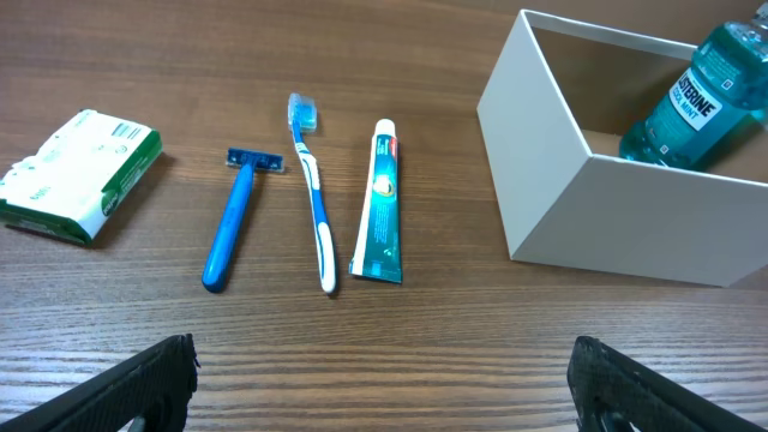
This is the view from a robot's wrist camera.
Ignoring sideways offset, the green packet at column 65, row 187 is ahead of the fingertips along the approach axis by 13.8 cm.
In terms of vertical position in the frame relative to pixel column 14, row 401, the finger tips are further up.
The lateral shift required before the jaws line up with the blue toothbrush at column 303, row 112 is 6.9 cm to the left.
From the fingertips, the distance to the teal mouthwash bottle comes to 34.3 cm.
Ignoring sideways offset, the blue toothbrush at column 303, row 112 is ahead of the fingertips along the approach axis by 26.6 cm.
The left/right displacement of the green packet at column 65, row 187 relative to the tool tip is 18.6 cm to the left.
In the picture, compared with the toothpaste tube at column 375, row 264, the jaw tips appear lower.
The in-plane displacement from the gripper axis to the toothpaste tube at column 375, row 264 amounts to 0.6 cm to the left and 6.7 cm down.
